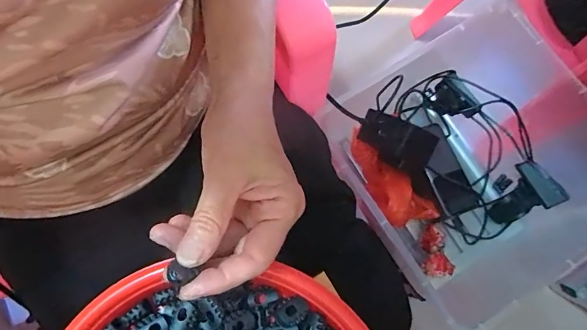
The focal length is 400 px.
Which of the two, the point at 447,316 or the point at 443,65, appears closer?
the point at 447,316

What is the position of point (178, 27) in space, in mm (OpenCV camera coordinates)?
(-90, -106, 310)

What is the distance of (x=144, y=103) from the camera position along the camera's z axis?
1.003 feet

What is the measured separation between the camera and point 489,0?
2.871 feet

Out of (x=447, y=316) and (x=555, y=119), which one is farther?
(x=555, y=119)

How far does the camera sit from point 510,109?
58.7 centimetres

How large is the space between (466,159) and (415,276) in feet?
0.894

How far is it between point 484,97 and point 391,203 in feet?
0.686

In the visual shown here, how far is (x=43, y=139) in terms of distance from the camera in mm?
271

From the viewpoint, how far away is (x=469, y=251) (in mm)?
618

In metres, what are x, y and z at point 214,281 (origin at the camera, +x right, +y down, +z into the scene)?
(-0.043, 0.063, 0.213)

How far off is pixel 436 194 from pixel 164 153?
36.9 cm

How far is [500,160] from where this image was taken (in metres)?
0.620

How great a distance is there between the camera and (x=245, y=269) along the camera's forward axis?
220 mm

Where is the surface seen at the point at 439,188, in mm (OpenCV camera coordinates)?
(198, 33, 552)

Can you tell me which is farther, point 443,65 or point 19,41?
point 443,65

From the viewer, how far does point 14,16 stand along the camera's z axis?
194 mm

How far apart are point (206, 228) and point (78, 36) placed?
5.15 inches

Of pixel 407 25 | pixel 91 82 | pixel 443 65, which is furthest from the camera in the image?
pixel 407 25

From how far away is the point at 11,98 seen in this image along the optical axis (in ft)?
0.808

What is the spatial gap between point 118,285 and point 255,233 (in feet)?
0.369

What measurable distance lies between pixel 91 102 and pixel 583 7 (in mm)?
553

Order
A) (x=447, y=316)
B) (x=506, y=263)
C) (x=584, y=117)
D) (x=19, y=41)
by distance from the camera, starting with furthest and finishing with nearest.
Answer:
(x=506, y=263)
(x=584, y=117)
(x=447, y=316)
(x=19, y=41)
